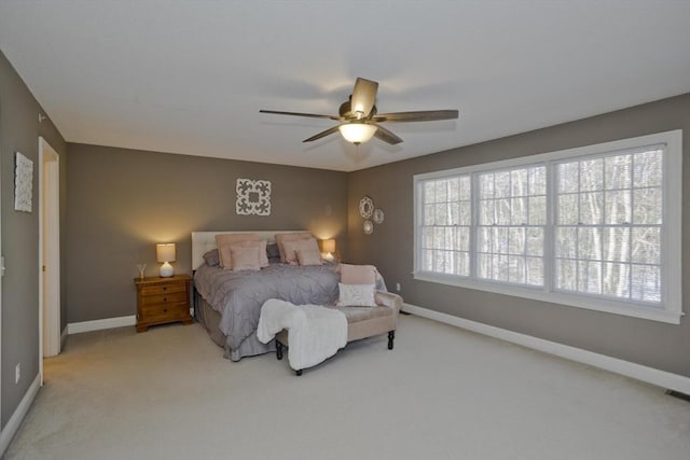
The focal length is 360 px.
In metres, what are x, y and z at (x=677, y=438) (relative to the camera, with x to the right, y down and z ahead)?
(2.23, 1.40, 2.39)

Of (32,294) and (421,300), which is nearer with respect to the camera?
(32,294)

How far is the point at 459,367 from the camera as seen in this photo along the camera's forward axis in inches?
141

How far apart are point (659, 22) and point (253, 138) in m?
3.85

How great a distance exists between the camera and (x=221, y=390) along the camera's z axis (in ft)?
10.1

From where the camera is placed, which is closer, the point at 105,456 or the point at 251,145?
the point at 105,456

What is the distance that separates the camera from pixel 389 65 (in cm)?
249

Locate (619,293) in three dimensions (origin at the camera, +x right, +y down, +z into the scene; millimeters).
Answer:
(2713, 629, 3533)

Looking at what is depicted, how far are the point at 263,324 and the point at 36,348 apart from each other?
189 cm

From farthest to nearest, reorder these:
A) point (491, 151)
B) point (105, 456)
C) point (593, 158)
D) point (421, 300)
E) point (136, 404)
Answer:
point (421, 300), point (491, 151), point (593, 158), point (136, 404), point (105, 456)

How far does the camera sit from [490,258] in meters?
4.75

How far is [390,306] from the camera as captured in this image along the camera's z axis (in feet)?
13.6

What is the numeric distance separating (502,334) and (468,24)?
3.70 meters

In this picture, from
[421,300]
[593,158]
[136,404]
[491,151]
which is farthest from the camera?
[421,300]

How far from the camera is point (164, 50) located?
7.47ft

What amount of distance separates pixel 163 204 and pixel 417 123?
12.8ft

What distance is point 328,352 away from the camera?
3.48 meters

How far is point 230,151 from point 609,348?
521cm

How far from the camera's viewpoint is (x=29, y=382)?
9.25 ft

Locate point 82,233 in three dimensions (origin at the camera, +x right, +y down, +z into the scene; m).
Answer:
(-3.54, 0.04, 4.81)

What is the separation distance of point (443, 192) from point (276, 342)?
10.7 feet

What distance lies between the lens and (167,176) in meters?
5.38

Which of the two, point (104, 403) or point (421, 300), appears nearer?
point (104, 403)
